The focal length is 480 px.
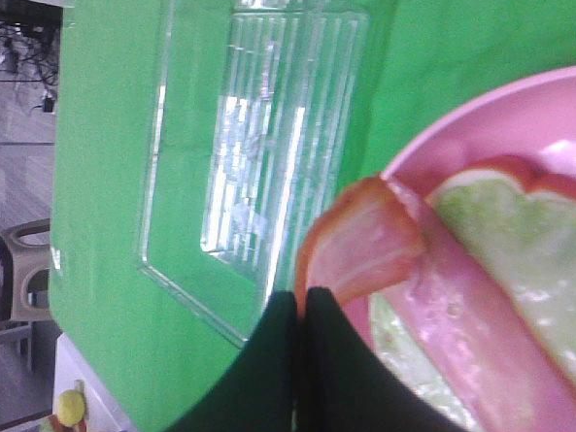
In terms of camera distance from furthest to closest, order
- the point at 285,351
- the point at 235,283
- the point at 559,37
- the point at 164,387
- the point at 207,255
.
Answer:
the point at 164,387 > the point at 207,255 > the point at 235,283 > the point at 559,37 > the point at 285,351

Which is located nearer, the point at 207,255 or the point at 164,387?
the point at 207,255

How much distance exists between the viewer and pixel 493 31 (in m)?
0.20

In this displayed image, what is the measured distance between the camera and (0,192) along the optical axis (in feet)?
10.59

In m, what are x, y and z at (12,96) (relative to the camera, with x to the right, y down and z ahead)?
(-1.627, -0.707, 2.888)

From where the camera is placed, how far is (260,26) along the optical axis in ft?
1.00

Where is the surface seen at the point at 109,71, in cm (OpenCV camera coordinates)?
(-17.2, -13.9, 46.7)

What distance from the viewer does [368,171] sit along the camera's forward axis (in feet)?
0.83

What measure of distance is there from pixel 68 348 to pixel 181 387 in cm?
97.5

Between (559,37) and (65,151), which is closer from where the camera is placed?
(559,37)

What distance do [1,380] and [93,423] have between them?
2.71 metres

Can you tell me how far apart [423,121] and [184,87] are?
21.0cm

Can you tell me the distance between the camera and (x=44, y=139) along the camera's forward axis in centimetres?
258.4

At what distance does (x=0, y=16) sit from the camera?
2.06m

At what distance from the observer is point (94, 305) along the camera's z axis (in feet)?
1.73

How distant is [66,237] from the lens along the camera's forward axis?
57.4 cm

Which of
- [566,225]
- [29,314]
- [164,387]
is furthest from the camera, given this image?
[29,314]

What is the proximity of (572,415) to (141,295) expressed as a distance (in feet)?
1.21

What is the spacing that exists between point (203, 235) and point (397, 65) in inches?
7.67

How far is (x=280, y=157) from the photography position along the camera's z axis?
11.56 inches

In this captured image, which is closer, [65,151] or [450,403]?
[450,403]

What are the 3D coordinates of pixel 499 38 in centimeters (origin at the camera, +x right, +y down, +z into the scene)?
(8.8, -7.4, 20.0)

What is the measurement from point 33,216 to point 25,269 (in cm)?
124.0
